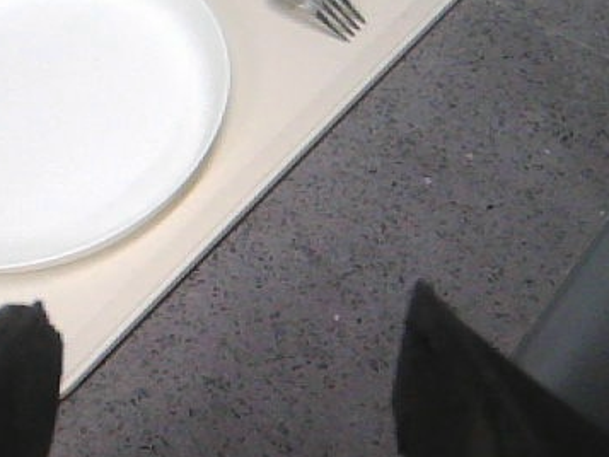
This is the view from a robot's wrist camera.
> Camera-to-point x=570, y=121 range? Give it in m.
0.375 m
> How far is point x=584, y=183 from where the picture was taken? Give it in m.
0.360 m
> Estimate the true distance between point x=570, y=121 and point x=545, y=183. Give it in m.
0.035 m
